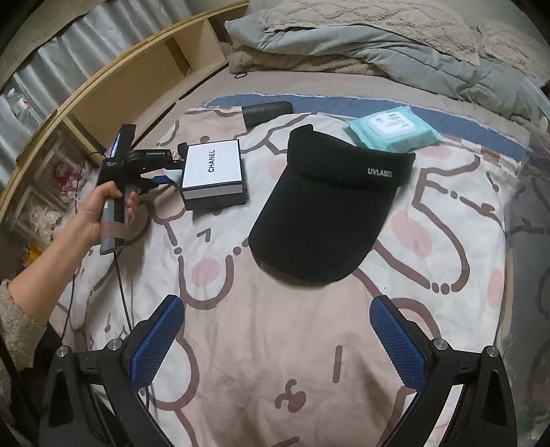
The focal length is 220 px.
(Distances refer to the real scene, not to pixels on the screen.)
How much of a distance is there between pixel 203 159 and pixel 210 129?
0.634 ft

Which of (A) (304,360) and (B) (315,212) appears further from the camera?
(B) (315,212)

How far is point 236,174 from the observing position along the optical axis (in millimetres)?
307

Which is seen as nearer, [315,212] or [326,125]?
[315,212]

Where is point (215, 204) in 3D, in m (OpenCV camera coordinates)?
(-0.090, -0.030, 0.321)

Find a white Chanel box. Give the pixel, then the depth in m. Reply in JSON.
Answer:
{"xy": [214, 170], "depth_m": 0.311}

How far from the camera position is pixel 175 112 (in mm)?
628

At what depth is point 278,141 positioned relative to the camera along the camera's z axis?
0.38 meters

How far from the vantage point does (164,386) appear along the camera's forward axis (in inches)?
7.80

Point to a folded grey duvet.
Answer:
(365,49)

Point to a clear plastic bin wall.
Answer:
[540, 167]

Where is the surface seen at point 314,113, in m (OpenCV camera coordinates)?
(0.072, -0.207, 0.374)

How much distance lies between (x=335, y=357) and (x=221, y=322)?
0.438 ft

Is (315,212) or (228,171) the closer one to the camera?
(315,212)

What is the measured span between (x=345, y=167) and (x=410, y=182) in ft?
0.39

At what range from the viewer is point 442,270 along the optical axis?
0.19 m

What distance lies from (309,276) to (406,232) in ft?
0.41

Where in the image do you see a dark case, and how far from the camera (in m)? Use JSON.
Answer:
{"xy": [267, 111], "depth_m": 0.411}

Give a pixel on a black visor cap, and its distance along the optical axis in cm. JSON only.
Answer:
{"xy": [330, 202], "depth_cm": 22.5}

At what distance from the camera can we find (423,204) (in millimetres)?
232

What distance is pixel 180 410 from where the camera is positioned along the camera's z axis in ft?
0.58

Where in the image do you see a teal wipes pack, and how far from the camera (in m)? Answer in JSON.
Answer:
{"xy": [394, 131], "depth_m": 0.272}

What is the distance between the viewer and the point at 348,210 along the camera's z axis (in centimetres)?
22.2
